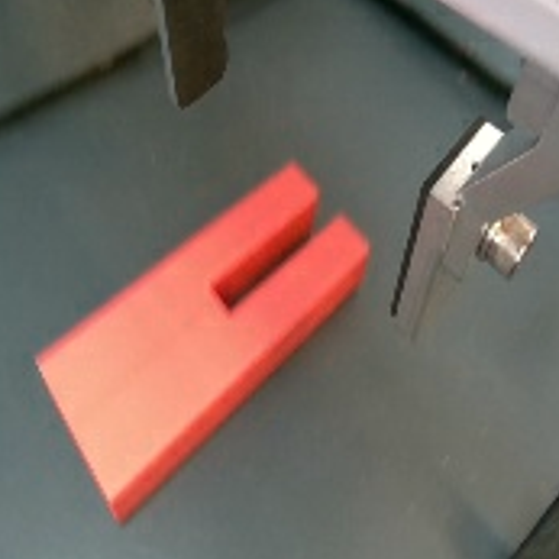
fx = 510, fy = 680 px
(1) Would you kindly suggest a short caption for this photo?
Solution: Slotted red block beneath a gripper
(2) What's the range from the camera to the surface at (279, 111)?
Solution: approx. 223 mm
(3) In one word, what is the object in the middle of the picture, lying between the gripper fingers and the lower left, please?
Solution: Block
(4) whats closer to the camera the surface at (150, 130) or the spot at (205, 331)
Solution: the spot at (205, 331)
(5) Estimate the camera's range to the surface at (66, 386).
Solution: approx. 138 mm
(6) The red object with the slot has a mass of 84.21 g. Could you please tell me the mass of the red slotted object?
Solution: The red slotted object has a mass of 84.21 g.
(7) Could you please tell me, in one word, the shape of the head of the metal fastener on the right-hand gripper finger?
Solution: Round
